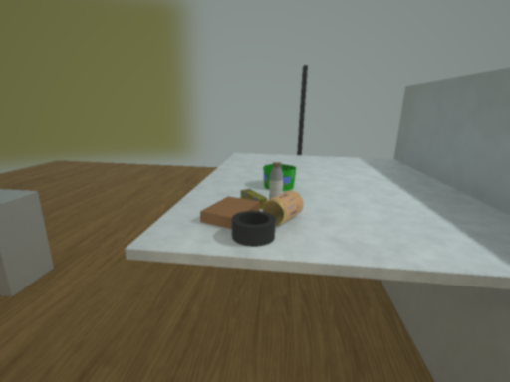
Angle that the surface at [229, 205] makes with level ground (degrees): 0
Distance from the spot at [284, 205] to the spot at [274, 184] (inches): 7.2
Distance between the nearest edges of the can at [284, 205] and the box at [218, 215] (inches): 1.5
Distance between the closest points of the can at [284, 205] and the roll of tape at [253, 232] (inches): 1.3
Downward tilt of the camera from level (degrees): 17
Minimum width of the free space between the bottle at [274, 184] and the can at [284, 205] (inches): 2.5
